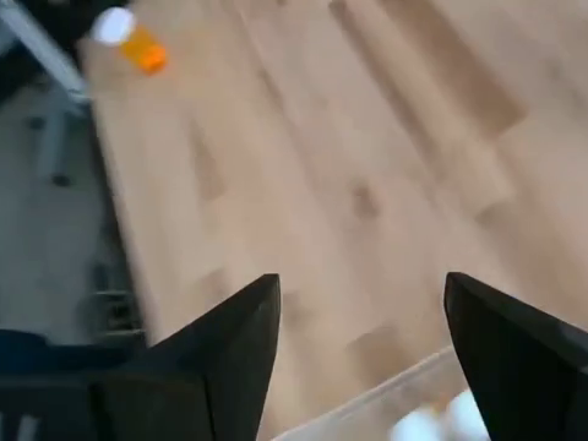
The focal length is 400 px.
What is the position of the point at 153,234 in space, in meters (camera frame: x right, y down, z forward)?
(-0.147, 0.015, 0.434)

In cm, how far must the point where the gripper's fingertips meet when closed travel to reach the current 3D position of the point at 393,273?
22.0

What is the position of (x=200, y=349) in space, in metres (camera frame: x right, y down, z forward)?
(-0.015, 0.021, 0.066)

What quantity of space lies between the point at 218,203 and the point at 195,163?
0.195 ft

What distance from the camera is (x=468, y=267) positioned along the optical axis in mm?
294

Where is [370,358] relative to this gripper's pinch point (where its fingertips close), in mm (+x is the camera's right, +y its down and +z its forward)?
(40, 91, 201)

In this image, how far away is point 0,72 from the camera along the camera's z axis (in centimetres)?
62.3

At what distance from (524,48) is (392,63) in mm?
113

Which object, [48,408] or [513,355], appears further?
[513,355]

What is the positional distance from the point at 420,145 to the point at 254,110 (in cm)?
18.1

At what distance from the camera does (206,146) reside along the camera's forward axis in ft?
1.43

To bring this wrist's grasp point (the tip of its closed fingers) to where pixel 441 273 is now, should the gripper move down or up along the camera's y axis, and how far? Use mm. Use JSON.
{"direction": "down", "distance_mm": 24}

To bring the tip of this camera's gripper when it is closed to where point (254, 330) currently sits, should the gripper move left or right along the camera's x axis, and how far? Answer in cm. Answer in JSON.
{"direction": "left", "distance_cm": 2.8}

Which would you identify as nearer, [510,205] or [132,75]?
[510,205]

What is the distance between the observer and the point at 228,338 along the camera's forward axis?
0.230 feet

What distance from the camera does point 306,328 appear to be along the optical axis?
1.106ft

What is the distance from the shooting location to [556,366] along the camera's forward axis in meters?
0.06

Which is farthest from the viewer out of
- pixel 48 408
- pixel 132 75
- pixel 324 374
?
pixel 132 75

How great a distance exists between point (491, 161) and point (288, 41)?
0.25 meters

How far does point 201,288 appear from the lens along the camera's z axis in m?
0.39

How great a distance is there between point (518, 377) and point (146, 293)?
1.313 feet

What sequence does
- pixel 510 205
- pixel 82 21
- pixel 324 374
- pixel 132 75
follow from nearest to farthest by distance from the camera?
pixel 510 205 < pixel 324 374 < pixel 132 75 < pixel 82 21

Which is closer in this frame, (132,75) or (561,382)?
(561,382)

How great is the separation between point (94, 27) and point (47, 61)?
0.299 ft

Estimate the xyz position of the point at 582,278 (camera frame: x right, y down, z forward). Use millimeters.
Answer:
(204, 41, 261)

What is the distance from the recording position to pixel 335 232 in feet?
1.14

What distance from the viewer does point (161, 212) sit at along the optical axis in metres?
0.44
